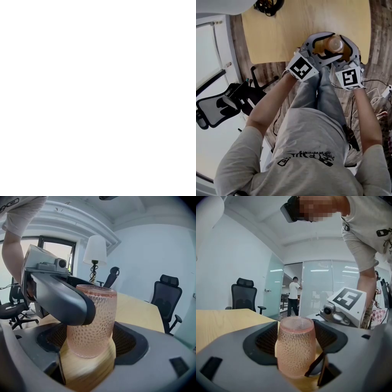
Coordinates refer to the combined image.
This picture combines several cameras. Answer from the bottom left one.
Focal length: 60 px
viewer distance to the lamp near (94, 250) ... 281 millimeters
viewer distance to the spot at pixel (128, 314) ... 221 millimeters
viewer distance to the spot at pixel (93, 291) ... 65 millimeters
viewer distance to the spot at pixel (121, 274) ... 1508 millimeters
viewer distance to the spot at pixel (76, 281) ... 132 millimeters
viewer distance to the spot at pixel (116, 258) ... 1522 millimeters
